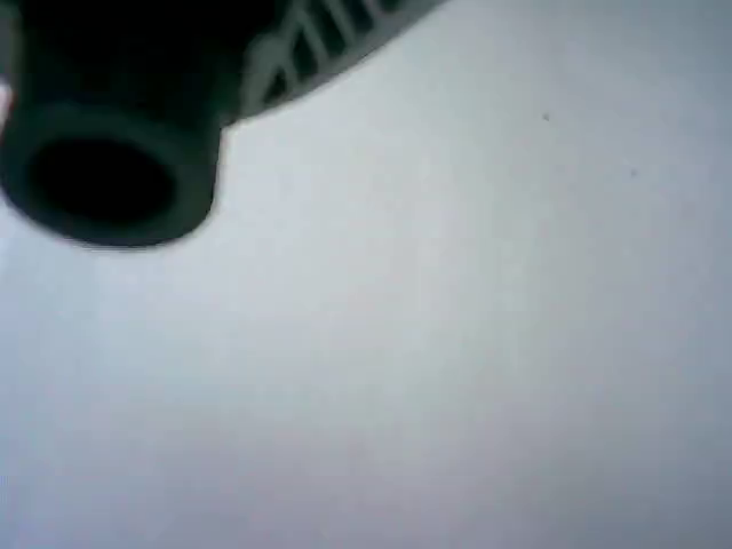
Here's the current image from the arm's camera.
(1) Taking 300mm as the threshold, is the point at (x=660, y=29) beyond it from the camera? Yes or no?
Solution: no
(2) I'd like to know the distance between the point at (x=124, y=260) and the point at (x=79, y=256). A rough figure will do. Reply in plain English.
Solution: That's roughly 18mm.
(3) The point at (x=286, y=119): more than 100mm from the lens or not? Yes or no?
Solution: yes
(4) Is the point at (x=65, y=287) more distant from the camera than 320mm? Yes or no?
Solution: no
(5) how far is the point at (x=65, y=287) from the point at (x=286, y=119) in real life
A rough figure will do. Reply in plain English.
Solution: My estimate is 116mm.
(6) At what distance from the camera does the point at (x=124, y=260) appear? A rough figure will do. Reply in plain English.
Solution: Approximately 214mm.
